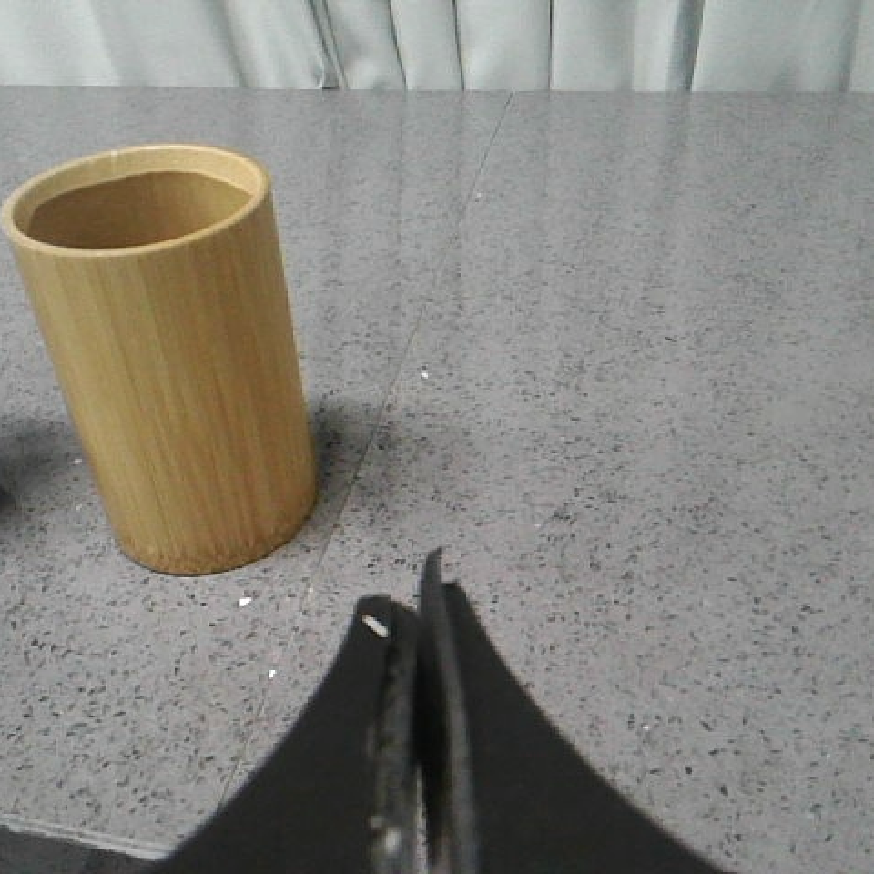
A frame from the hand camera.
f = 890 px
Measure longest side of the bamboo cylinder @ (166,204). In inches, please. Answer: 5.9
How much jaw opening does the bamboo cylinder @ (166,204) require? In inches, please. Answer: 3.0
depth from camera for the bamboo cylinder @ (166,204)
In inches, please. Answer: 12.6
